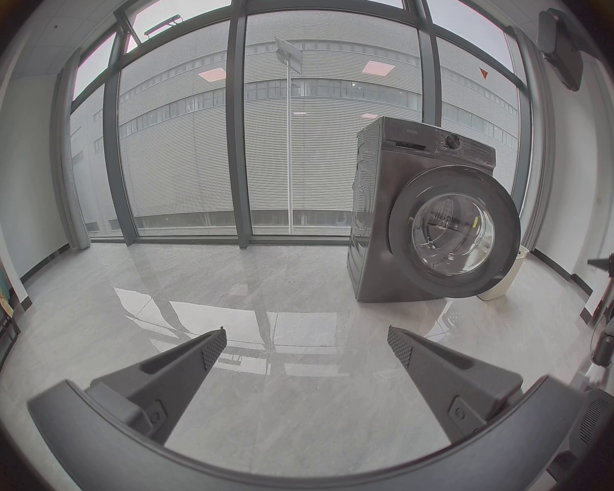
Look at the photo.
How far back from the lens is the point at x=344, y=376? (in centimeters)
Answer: 52.6 cm
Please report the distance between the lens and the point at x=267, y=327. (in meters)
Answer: 0.726 m
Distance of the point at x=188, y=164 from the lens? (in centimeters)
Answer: 119.3 cm
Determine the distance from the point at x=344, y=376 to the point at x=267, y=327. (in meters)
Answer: 0.383 m
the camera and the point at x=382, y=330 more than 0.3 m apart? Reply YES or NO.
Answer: YES
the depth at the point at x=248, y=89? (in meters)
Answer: 0.978 m
